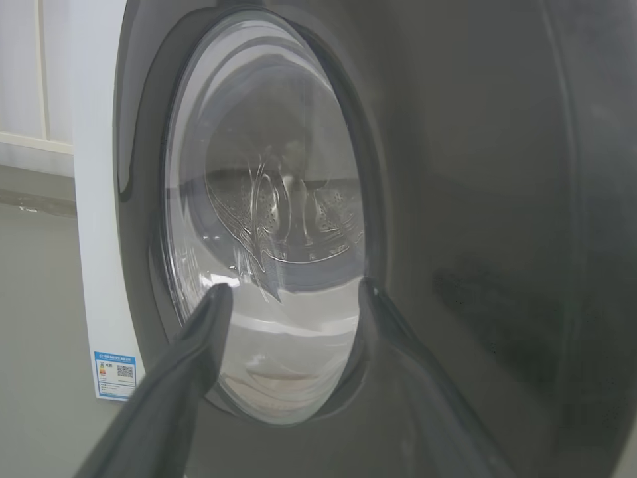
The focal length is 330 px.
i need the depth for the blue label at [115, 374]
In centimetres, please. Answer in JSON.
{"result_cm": 56.1}
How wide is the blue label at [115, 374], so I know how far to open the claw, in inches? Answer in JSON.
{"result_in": 2.9}
